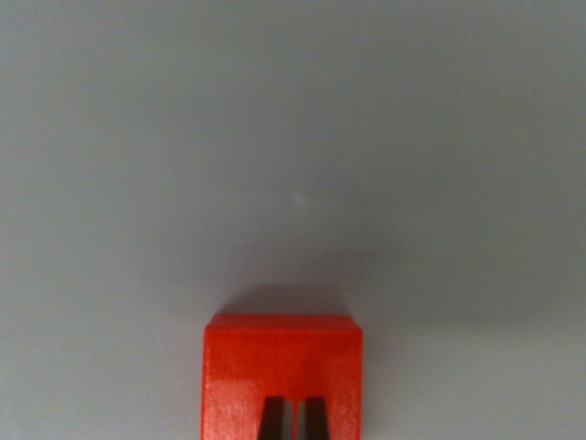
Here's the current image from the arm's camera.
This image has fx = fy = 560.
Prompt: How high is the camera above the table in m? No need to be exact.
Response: 0.17

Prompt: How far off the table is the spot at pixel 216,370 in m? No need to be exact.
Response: 0.02

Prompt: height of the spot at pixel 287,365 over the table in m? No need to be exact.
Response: 0.02

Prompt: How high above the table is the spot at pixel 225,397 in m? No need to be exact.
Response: 0.02

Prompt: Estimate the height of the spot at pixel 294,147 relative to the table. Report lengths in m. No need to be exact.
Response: 0.00

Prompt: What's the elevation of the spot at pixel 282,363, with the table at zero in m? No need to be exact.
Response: 0.02

